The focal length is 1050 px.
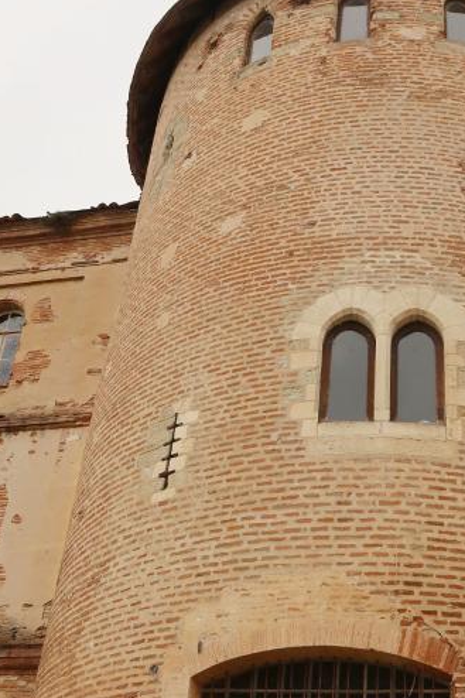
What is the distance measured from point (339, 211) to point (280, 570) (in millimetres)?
3800

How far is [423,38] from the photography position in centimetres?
1189

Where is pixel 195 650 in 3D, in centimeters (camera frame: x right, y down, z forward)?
(-28, 238, 833)

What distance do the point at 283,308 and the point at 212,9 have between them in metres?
6.07

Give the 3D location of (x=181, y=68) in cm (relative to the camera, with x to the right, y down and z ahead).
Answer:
(-68, -381, 1435)

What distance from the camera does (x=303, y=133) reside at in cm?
1131

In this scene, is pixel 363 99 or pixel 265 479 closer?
pixel 265 479

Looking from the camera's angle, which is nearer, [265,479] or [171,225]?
[265,479]

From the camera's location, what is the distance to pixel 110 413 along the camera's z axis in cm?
1100

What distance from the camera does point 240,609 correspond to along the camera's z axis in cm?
832

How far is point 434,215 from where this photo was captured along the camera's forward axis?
400 inches

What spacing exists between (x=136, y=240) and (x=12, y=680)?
17.5ft

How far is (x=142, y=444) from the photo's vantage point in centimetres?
1007

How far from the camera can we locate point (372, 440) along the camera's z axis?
884 cm

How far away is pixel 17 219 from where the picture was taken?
689 inches

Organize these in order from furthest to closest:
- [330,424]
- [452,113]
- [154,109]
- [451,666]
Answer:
1. [154,109]
2. [452,113]
3. [330,424]
4. [451,666]

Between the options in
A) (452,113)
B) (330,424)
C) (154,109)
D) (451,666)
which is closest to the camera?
(451,666)

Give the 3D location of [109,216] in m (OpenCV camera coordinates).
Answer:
(-1.94, -2.11, 16.95)

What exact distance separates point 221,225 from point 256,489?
3.41 meters

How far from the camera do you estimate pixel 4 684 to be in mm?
12264

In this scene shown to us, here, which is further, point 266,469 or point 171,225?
point 171,225

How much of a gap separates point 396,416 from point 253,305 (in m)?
1.89

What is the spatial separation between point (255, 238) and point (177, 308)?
1.08 metres
